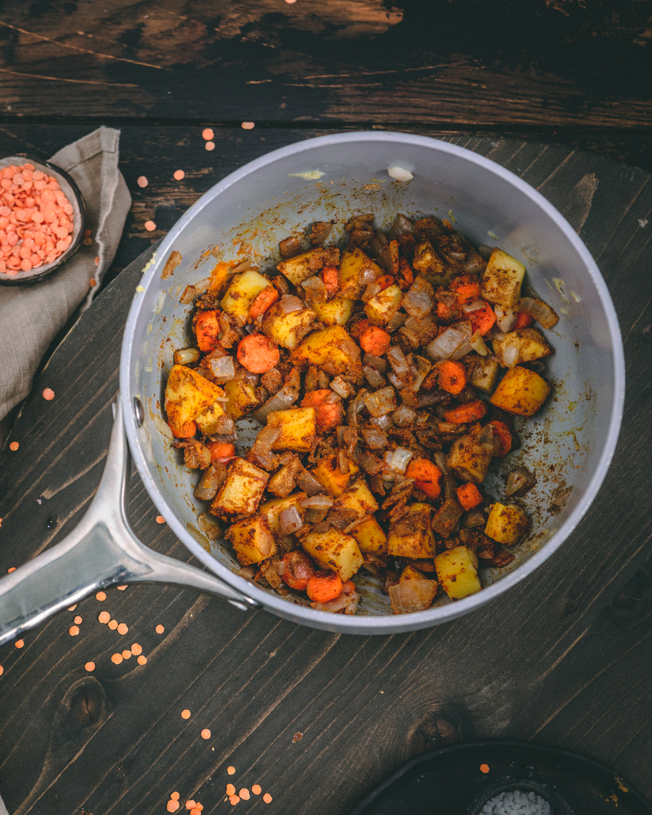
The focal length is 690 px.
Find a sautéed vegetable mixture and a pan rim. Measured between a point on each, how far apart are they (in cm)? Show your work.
Sautéed vegetable mixture: pixel (363, 409), depth ≈ 37.1 cm
Pan rim: pixel (438, 611), depth ≈ 27.8 cm
Offset across the image ≈ 8.5 cm
Depth offset = 37.1 − 27.8 = 9.3 cm
Straight-line distance = √(offset across the image² + depth offset²) = √(8.5² + 9.3²) = 12.6 cm
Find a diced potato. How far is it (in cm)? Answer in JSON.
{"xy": [330, 352], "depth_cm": 36.3}
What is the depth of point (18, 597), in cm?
28.8
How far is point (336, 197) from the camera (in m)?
0.360
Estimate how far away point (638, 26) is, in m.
0.437
